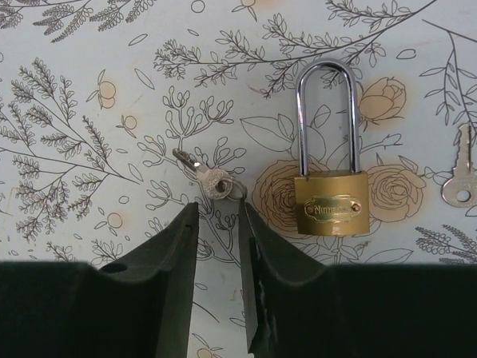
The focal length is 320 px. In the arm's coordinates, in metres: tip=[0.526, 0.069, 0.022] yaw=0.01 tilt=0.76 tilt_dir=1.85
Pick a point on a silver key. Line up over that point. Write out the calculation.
Silver key: pixel (462, 185)
Where the gripper would land: (222, 206)
Error right in the image ≈ 0.102 m
Error up in the image ≈ 0.015 m
Image right, in the arm's axes = (cos(yaw), sin(yaw)) = (cos(0.01), sin(0.01)) = (1.000, 0.010)
Image up, in the arm's axes = (-sin(yaw), cos(yaw)) = (-0.010, 1.000)
Move = error right * image right + error up * image up = 0.102 * (1.000, 0.010) + 0.015 * (-0.010, 1.000) = (0.102, 0.016) m
Target = tip + move = (0.526, 0.069) + (0.102, 0.016) = (0.628, 0.085) m
Length of the move = sqrt(0.102^2 + 0.016^2) = 0.103 m
Lined up before moving (within 0.02 m)? 0.103 >= 0.02, so no
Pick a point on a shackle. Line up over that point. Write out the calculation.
Shackle: pixel (353, 138)
Where the gripper would land: (222, 206)
Error right in the image ≈ 0.058 m
Error up in the image ≈ 0.034 m
Image right, in the arm's axes = (cos(yaw), sin(yaw)) = (cos(0.01), sin(0.01)) = (1.000, 0.010)
Image up, in the arm's axes = (-sin(yaw), cos(yaw)) = (-0.010, 1.000)
Move = error right * image right + error up * image up = 0.058 * (1.000, 0.010) + 0.034 * (-0.010, 1.000) = (0.058, 0.035) m
Target = tip + move = (0.526, 0.069) + (0.058, 0.035) = (0.584, 0.104) m
Length of the move = sqrt(0.058^2 + 0.035^2) = 0.068 m
Lined up before moving (within 0.02 m)? 0.068 >= 0.02, so no
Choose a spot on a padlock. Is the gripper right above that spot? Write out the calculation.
Padlock: pixel (331, 198)
Where the gripper would land: (222, 206)
Error right in the image ≈ 0.050 m
Error up in the image ≈ 0.009 m
Image right, in the arm's axes = (cos(yaw), sin(yaw)) = (cos(0.01), sin(0.01)) = (1.000, 0.010)
Image up, in the arm's axes = (-sin(yaw), cos(yaw)) = (-0.010, 1.000)
Move = error right * image right + error up * image up = 0.050 * (1.000, 0.010) + 0.009 * (-0.010, 1.000) = (0.050, 0.009) m
Target = tip + move = (0.526, 0.069) + (0.050, 0.009) = (0.576, 0.078) m
Length of the move = sqrt(0.050^2 + 0.009^2) = 0.051 m
Lined up (within 0.02 m)? 0.051 >= 0.02, so no
